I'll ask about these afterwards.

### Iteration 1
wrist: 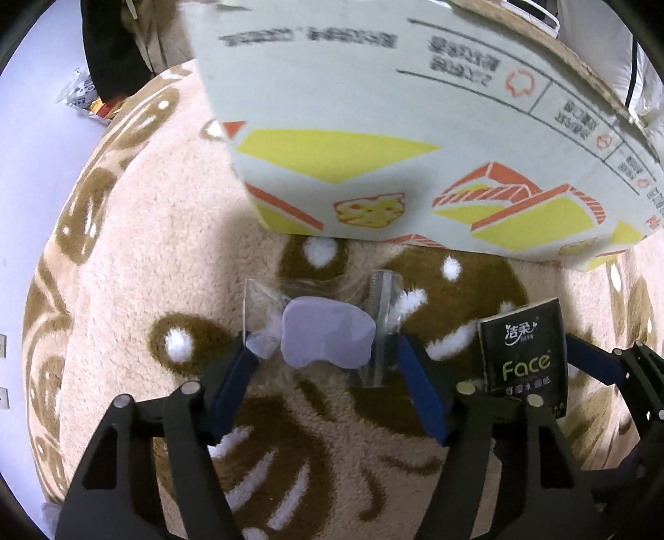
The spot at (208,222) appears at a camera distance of fourteen centimetres.
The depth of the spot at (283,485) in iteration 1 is eleven centimetres.

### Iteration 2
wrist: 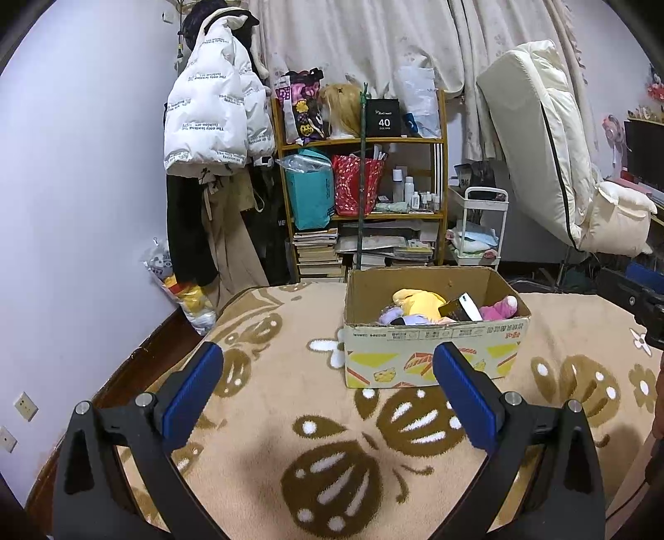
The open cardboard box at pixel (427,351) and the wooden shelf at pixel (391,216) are eighty-four centimetres apart.
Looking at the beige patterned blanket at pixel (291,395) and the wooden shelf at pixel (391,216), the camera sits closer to the beige patterned blanket.
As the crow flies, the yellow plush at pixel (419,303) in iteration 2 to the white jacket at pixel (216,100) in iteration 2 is eighty-one centimetres.
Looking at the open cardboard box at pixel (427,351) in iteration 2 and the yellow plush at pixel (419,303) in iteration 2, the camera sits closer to the open cardboard box.
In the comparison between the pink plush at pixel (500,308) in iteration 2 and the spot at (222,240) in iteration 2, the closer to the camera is the pink plush at pixel (500,308) in iteration 2.
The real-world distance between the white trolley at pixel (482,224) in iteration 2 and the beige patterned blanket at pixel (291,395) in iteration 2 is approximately one hundred sixteen centimetres.
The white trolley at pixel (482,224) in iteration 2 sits one hundred six centimetres from the camera.
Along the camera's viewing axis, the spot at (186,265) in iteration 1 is fourteen centimetres out.
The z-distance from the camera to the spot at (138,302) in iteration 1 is thirteen centimetres.
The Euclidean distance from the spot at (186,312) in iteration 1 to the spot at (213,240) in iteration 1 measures five centimetres.
